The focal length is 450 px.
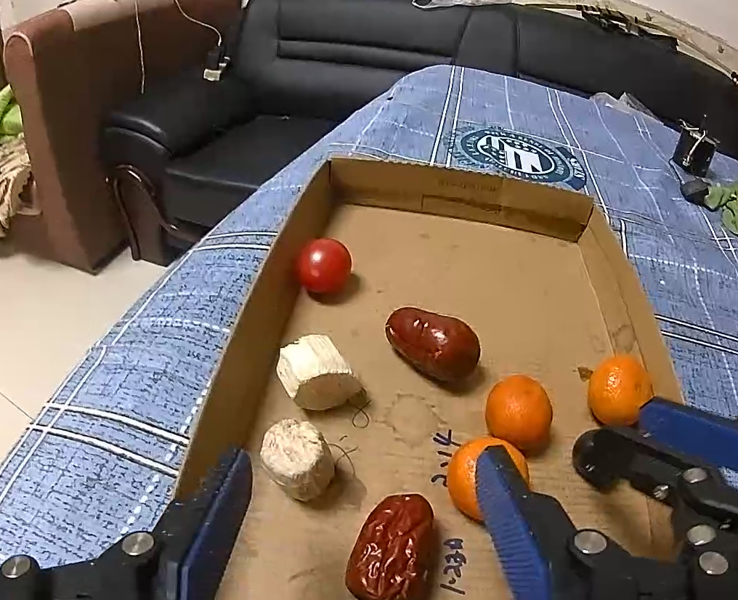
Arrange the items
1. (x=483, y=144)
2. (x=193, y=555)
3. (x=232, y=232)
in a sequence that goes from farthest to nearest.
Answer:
(x=483, y=144), (x=232, y=232), (x=193, y=555)

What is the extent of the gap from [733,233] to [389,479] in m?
0.481

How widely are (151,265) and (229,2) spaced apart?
1.089m

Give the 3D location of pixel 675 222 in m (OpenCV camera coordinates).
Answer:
(0.309, -0.085, 0.371)

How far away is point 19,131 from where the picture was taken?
1442 millimetres

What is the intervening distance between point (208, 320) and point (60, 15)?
1324 millimetres

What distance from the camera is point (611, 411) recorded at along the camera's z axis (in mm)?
187

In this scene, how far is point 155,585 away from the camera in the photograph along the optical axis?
0.063 metres

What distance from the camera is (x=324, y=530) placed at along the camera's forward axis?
15.8cm

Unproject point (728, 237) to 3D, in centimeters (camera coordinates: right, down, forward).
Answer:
(38.8, -7.8, 36.5)

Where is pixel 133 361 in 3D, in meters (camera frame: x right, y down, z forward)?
(-0.122, 0.030, 0.207)

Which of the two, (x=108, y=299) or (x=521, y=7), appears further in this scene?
(x=108, y=299)

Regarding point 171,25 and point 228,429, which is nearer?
point 228,429

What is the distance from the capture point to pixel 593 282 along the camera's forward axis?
0.285 metres

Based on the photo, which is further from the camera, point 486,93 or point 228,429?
point 486,93

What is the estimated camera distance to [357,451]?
0.606 ft

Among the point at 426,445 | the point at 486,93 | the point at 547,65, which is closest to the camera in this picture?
the point at 426,445

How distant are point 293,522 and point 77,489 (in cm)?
9.9

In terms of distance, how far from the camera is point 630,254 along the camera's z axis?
320 millimetres

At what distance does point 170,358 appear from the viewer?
21.0cm

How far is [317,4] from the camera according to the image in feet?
4.234

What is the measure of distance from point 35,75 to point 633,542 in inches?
57.86

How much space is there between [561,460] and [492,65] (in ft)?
4.370
